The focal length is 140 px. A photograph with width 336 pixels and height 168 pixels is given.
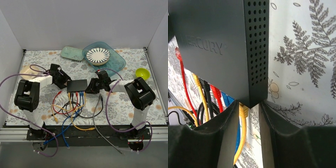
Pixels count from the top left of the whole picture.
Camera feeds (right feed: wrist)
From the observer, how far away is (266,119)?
9.1 centimetres

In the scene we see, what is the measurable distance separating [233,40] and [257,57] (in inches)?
0.92

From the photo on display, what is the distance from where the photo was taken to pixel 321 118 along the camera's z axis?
106 mm

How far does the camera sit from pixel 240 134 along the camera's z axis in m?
0.210

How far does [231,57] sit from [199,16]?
0.056 meters

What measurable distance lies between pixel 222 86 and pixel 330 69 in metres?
0.107

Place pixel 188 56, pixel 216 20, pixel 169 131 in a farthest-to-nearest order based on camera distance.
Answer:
pixel 188 56, pixel 216 20, pixel 169 131

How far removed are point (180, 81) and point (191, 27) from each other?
275mm

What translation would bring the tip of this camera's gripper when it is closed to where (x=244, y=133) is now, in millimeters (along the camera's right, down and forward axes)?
(-6, 43, 27)

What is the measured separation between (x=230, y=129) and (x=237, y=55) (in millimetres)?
60

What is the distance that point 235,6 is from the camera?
0.309ft

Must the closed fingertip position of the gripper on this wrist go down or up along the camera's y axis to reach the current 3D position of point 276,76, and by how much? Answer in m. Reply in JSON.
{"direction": "up", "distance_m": 0.027}

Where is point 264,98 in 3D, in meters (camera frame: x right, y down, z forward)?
(0.012, 0.014, 0.138)

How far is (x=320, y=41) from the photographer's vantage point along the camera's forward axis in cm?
8.6

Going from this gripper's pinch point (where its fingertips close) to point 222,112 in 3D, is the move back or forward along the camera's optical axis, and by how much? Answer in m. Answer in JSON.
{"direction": "back", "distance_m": 0.045}

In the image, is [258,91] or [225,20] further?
[258,91]

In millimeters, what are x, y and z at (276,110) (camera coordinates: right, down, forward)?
(25, 26, 138)

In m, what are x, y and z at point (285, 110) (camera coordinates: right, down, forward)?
(0.032, 0.025, 0.130)

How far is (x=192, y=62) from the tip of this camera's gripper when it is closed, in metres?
0.102

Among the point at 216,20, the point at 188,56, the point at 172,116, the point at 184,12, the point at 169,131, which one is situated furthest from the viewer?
the point at 172,116

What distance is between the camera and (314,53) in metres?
0.092

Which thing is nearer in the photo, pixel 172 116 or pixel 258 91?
pixel 258 91

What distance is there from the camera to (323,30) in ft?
0.272

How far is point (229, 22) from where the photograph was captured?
105 millimetres

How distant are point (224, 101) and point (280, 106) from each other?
89 mm

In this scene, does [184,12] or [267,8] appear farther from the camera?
[184,12]

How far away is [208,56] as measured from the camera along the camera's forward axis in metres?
0.151
